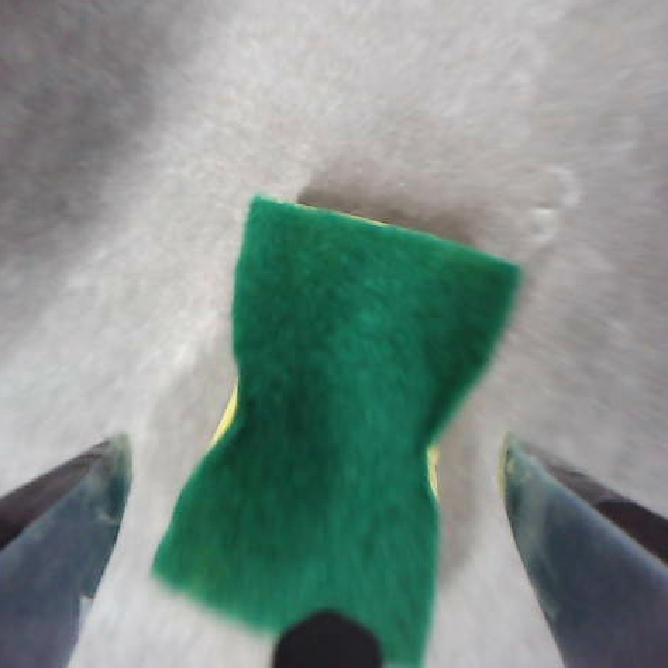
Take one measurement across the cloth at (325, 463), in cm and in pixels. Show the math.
Actual span ≈ 9.8 cm
Edge pixels: (283, 632), (386, 225)
Span in the image = √((386 − 283)² + (632 − 225)²) = 420 px
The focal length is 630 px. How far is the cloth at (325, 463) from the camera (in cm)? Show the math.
Distance from the camera = focal length × actual span ÷ span in the image = 630 × 9.8 ÷ 420 = 14.7 cm
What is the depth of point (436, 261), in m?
0.145
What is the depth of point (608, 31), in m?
0.182
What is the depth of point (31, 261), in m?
0.192
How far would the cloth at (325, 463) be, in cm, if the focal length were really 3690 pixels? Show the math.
Distance from the camera = focal length × actual span ÷ span in the image = 3690 × 9.8 ÷ 420 = 86.1 cm
